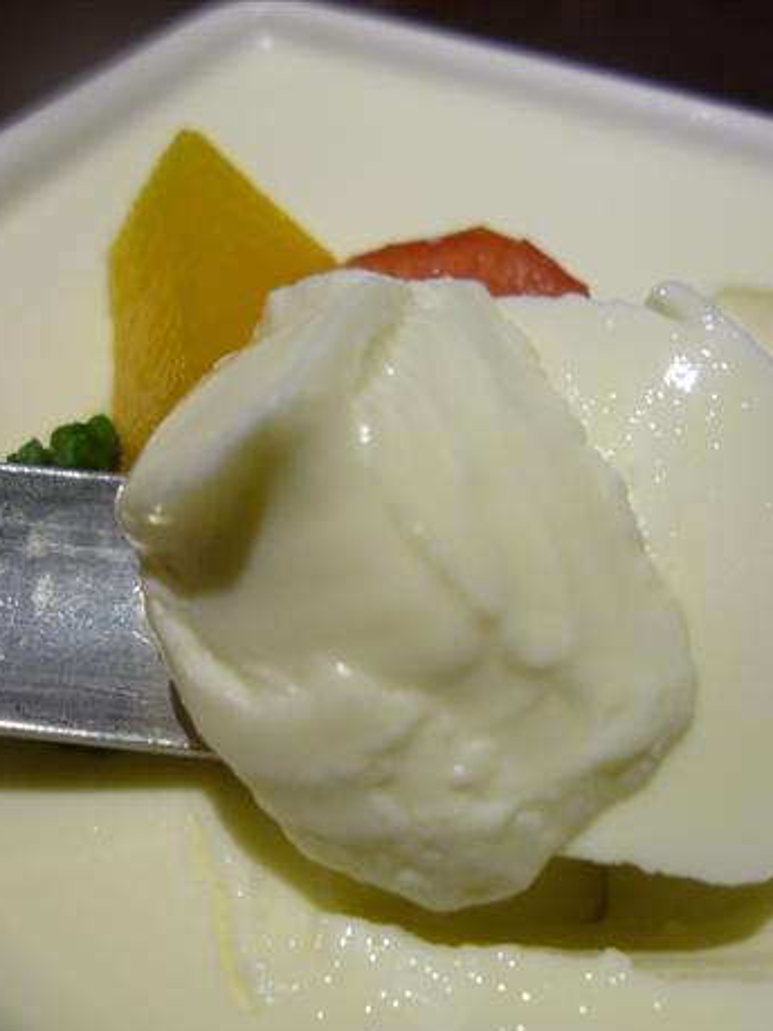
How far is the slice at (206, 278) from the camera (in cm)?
12.2
